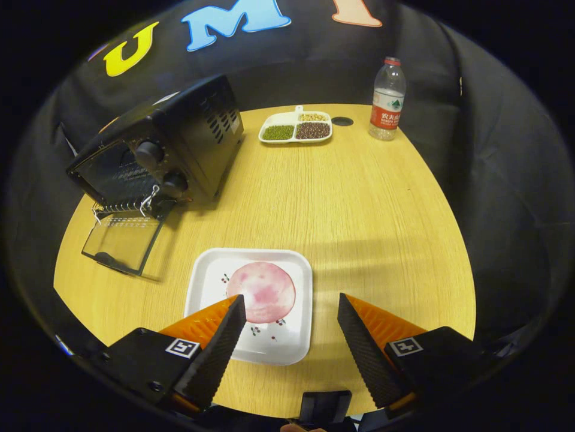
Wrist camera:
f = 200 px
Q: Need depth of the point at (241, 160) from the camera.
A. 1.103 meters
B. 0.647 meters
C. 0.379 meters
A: C
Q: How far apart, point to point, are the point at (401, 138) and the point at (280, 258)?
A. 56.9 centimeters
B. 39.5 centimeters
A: B
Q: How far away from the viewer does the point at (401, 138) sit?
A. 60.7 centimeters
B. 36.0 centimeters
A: B
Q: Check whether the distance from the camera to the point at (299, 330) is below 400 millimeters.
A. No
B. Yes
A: B
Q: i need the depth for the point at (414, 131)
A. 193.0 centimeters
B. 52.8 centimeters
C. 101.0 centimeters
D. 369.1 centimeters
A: B
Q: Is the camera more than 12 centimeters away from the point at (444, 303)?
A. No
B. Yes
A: B
